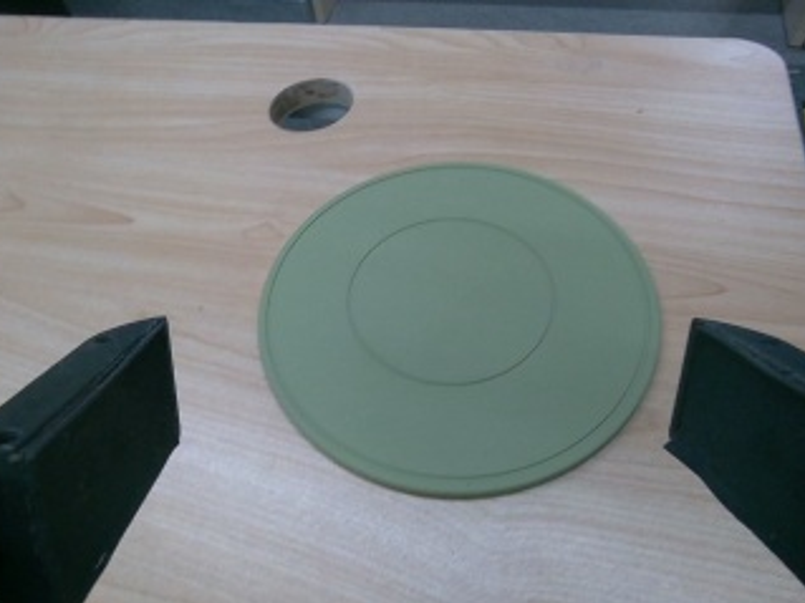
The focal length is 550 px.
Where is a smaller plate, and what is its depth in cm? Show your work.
Position in the image: (460, 319)
Edges: (261, 330), (659, 330)
Apparent size = 659 - 261 = 398 px
Physical size ≈ 15.6 cm
Depth = focal length · physical size / apparent size = 550 · 15.6 / 398 = 21.6 cm
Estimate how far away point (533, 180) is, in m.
0.256
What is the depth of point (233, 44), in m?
0.368
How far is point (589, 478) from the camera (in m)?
0.182
